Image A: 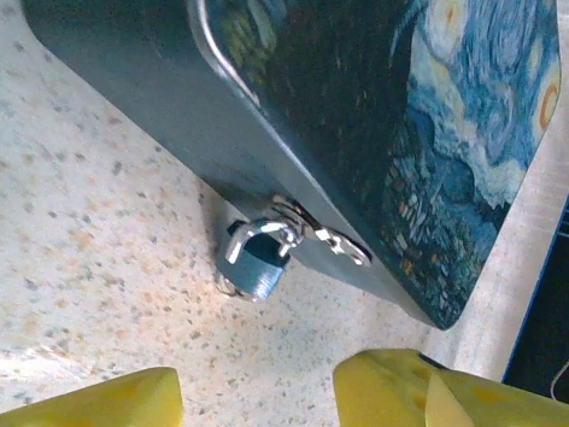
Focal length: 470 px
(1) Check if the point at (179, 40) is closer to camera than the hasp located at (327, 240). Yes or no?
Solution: Yes.
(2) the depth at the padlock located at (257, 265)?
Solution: 16.5 centimeters.
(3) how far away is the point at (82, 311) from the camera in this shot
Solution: 15.0 centimeters.
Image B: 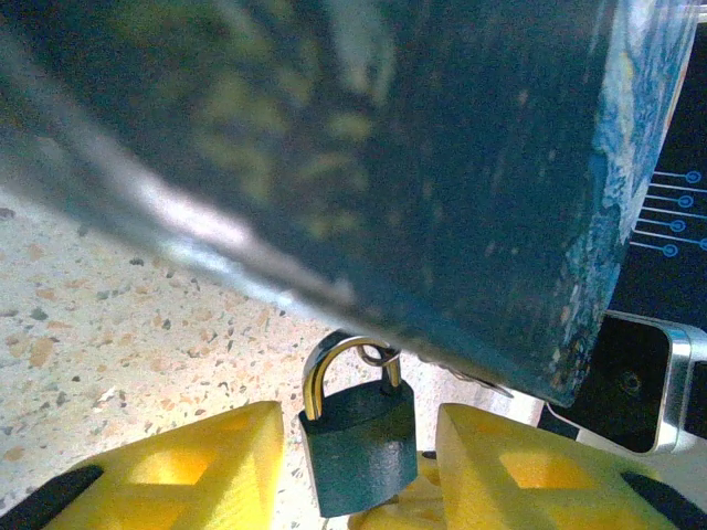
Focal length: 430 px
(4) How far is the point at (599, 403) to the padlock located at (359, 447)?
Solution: 10.6 centimeters.
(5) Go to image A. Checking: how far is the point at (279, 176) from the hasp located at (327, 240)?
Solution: 3.5 centimeters.
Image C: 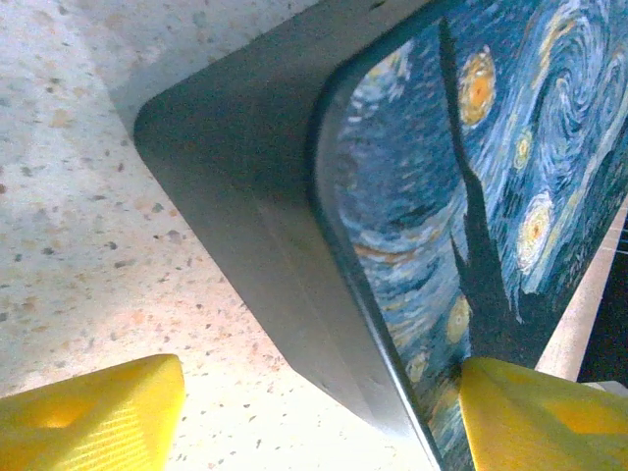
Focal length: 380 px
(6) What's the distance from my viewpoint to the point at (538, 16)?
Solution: 7.3 centimeters.
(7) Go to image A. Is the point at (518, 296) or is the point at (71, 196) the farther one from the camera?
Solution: The point at (518, 296).
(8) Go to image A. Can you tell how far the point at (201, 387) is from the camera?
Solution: 19.8 centimeters.
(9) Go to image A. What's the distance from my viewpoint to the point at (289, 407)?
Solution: 25.4 centimeters.
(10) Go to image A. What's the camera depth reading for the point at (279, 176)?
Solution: 11.0 centimeters.
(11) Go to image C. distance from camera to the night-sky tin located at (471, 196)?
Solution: 7.1 centimeters.
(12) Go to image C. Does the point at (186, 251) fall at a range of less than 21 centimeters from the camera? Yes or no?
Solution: Yes.
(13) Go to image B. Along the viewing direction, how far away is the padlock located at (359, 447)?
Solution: 8.4 centimeters.
